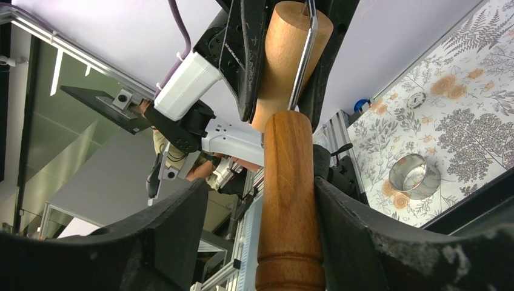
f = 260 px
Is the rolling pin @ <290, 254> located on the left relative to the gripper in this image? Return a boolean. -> false
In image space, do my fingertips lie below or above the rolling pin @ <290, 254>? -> above
